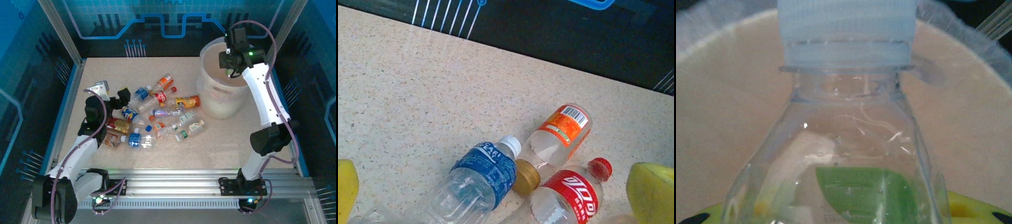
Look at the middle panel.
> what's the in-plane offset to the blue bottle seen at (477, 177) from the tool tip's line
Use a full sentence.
The lateral and vertical move bringing the gripper in line with the blue bottle seen at (477, 177) is 1.4 cm left and 13.9 cm down.
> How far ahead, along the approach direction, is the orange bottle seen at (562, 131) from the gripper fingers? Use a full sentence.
The forward distance from the fingertips along the gripper's pointing direction to the orange bottle seen at (562, 131) is 22.4 cm.
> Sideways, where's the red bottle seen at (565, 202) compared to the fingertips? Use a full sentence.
I need to move sideways to line up with the red bottle seen at (565, 202), and the move is 7.8 cm right.
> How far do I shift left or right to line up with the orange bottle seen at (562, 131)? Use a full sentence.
The left/right displacement of the orange bottle seen at (562, 131) relative to the tool tip is 9.4 cm right.
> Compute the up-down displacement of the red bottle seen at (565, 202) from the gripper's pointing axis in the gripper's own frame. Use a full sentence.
In the gripper frame, the vertical correction needed to align with the red bottle seen at (565, 202) is 17.6 cm down.
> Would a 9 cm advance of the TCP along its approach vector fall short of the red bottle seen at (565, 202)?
yes
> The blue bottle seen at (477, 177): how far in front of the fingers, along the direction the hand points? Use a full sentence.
The along-axis distance from the fingertips to the blue bottle seen at (477, 177) works out to 12.6 cm.
